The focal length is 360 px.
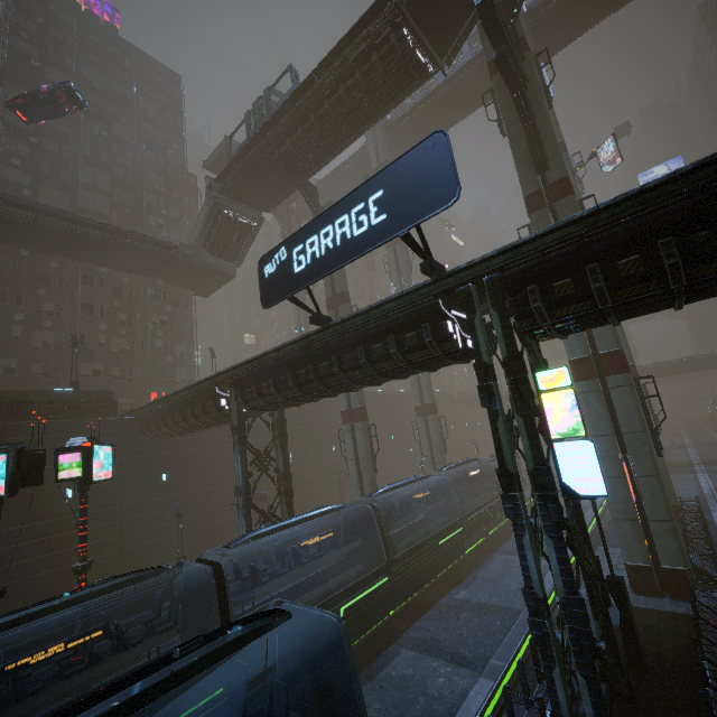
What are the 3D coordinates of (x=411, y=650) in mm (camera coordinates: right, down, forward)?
(2287, 12542, 15406)

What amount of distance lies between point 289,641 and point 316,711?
1.26 m

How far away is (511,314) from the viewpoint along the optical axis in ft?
35.2

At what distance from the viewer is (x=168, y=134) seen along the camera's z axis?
48.9 metres

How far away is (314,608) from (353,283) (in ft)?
210

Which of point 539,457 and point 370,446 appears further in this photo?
point 370,446

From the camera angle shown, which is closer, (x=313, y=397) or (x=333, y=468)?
(x=313, y=397)

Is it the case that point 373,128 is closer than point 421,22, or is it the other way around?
point 421,22

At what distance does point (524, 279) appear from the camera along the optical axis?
364 inches

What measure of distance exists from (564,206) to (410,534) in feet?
63.2

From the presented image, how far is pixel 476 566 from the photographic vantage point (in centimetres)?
2322

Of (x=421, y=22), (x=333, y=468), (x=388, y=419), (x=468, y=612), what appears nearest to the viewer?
(x=468, y=612)

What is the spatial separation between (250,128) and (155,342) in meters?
23.8

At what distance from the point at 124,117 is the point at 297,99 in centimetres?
3564

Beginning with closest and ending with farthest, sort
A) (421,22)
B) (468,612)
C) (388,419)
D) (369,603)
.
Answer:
(369,603) → (468,612) → (421,22) → (388,419)

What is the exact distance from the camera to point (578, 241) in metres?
9.14

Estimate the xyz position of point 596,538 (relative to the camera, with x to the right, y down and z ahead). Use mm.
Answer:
(16259, 12280, 24484)

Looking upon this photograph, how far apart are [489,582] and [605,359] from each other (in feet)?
46.4

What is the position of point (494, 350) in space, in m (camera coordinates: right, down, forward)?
(4.36, -0.27, 11.49)

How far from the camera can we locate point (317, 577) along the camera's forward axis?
16453 mm

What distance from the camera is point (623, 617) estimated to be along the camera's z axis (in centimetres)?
1117

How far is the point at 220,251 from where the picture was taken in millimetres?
32156

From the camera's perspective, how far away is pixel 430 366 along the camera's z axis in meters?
12.7
